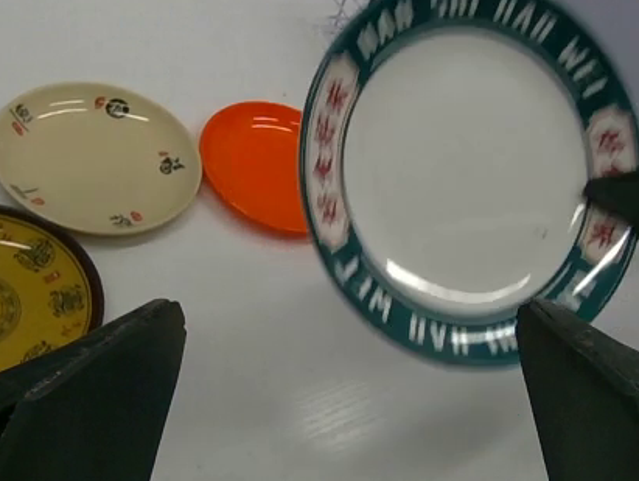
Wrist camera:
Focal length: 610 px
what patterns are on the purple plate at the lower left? it's yellow, with dark ornate patterns
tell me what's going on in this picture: several round plates in different colours are seen from above over a pale surface. a big white one with a green lettered rim is close to the camera and a bit blurry, with cream, orange and yellow ones off to the left. two dark gripper fingers poke in from the bottom corners.
Any idea how far the point at column 44, row 424 is from the orange plate at column 252, row 165 (mm)? Approximately 471 mm.
Give me the depth of the point at column 577, row 52. Give it in mm. The camera is 314 mm from the point at column 577, row 52.
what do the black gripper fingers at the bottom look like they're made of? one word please plastic
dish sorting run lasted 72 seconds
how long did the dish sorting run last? the dish sorting run lasted 72 seconds.
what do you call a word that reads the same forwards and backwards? a palindrome
